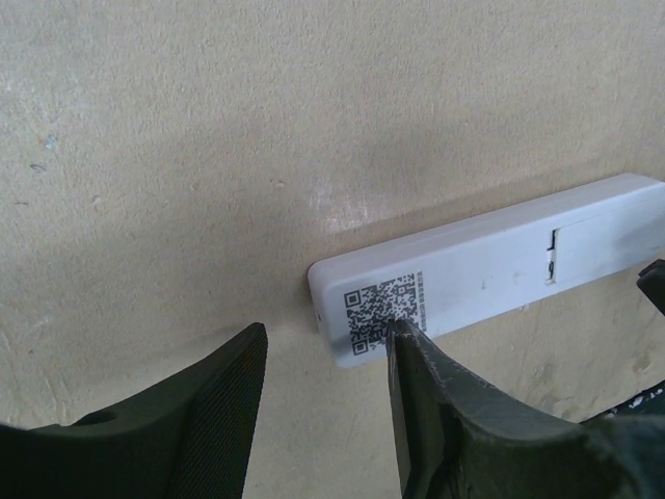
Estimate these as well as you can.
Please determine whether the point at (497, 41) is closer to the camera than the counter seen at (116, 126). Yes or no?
No.

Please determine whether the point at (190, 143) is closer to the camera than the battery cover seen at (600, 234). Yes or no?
Yes.

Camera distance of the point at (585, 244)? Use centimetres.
~16.7cm.

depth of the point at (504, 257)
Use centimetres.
~15.8cm.

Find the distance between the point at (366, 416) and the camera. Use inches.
~7.7in.

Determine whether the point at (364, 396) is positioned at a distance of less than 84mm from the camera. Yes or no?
No.

